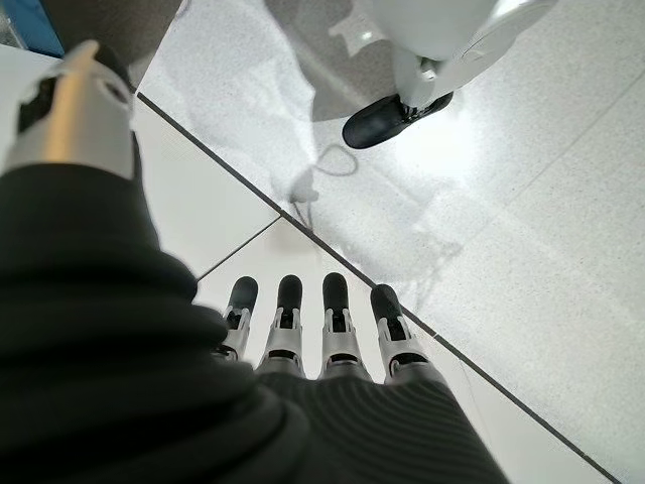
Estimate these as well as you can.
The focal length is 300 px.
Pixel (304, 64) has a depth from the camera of 535 millimeters.
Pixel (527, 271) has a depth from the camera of 556 millimeters.
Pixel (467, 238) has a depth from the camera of 561 millimeters.
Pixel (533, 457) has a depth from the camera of 413 millimeters.
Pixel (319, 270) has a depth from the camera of 440 millimeters.
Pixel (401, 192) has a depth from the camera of 562 millimeters.
